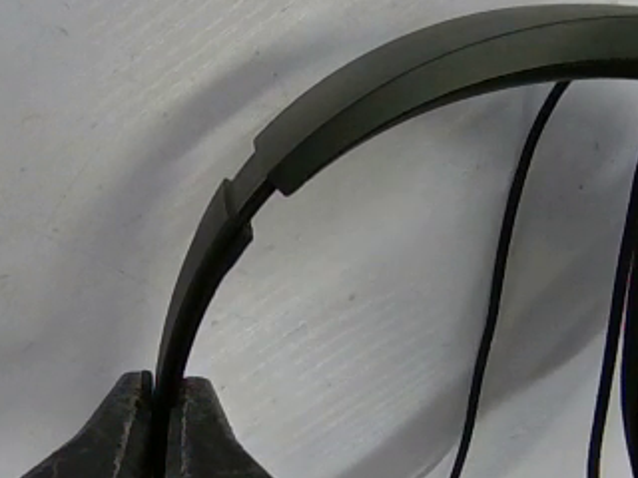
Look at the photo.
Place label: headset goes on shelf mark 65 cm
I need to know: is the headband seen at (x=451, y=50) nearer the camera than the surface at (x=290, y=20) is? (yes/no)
Yes
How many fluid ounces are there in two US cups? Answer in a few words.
16 US fluid ounces
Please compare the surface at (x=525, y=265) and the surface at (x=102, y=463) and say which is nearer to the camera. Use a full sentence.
The surface at (x=525, y=265) and the surface at (x=102, y=463) differ in depth, and the closer of them is the surface at (x=102, y=463).
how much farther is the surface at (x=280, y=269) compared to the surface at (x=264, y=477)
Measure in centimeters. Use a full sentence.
The surface at (x=280, y=269) is more remote from the camera than the surface at (x=264, y=477) by 8.9 cm.
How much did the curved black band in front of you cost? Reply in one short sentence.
I can't tell its price from the photo.
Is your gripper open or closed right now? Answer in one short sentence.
My gripper looks closed, with its fingers together around the end of the dark band.
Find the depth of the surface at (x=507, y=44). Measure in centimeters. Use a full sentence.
The depth of the surface at (x=507, y=44) is 11.0 cm.
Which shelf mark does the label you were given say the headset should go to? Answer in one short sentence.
The label says the headset should go to the 65 cm shelf mark.
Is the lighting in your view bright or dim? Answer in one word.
Dim
